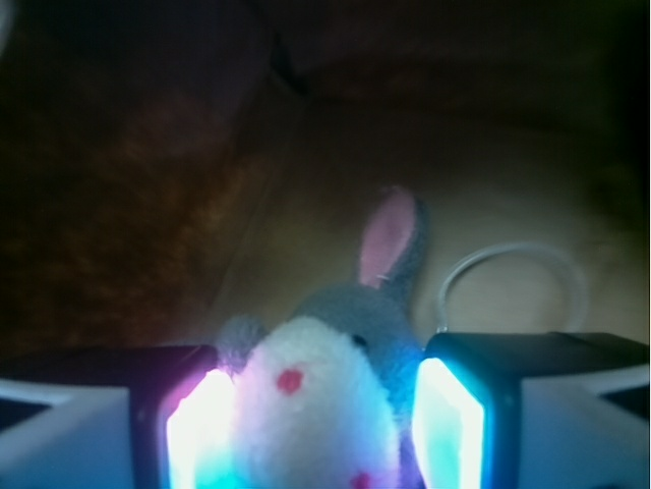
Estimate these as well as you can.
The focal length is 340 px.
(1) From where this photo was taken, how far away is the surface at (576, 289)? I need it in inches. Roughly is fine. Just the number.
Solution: 3
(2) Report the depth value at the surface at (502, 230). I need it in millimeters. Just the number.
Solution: 93
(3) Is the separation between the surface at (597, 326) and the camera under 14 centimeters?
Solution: Yes.
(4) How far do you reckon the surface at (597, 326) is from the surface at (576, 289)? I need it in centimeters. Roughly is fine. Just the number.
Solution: 1
